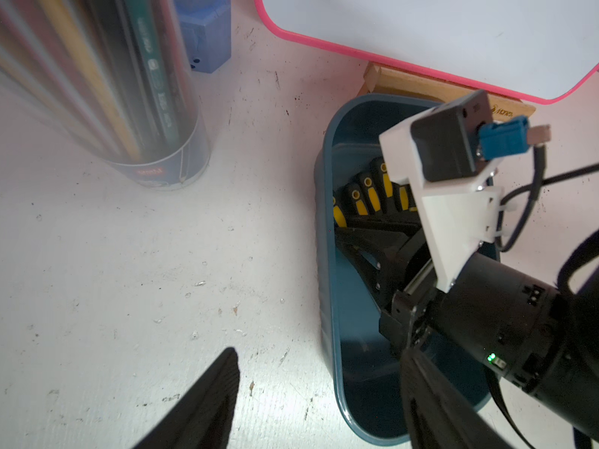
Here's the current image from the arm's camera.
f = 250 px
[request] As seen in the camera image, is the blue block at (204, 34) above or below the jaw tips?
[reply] above
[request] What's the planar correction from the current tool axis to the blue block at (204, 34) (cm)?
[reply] 8.0 cm left, 11.8 cm up
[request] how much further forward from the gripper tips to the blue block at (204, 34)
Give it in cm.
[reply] about 15.1 cm
